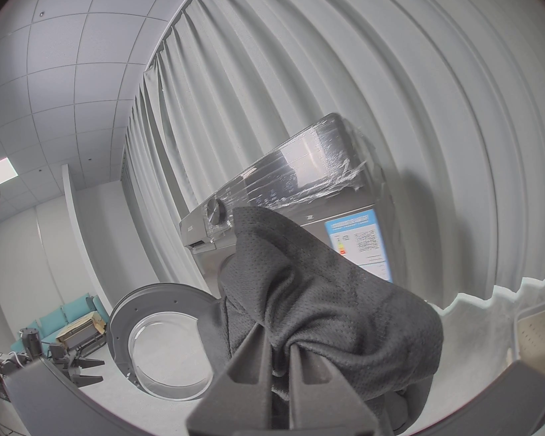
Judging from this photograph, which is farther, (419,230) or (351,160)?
(419,230)

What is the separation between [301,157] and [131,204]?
400.2 cm

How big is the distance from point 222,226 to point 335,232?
24.5 centimetres

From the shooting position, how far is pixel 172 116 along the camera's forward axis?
127.9 cm

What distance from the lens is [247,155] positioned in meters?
0.976

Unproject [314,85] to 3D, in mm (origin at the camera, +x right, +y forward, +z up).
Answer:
(189, 673, 612)

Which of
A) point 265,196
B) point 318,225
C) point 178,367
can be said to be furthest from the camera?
point 178,367

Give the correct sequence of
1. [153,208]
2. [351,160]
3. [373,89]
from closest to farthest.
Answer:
[351,160], [373,89], [153,208]

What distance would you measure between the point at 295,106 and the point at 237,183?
61.8 centimetres

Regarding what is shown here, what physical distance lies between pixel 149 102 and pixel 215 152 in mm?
1265

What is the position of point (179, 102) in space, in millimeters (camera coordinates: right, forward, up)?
(-769, 1183, 967)

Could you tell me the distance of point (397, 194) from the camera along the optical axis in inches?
24.45

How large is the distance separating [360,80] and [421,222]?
25.60 inches

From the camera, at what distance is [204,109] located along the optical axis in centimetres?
107.3

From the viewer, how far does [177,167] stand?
137.7 centimetres

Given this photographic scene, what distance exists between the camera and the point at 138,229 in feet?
10.126

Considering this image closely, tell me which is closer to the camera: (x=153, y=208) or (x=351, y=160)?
(x=351, y=160)

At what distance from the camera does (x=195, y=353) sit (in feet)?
1.412

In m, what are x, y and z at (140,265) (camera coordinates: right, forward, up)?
(-2.793, 3.047, -0.974)

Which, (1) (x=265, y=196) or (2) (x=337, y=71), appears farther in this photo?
(2) (x=337, y=71)

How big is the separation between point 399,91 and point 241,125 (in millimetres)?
827

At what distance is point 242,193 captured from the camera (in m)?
0.315

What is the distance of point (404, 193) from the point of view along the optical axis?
0.615m
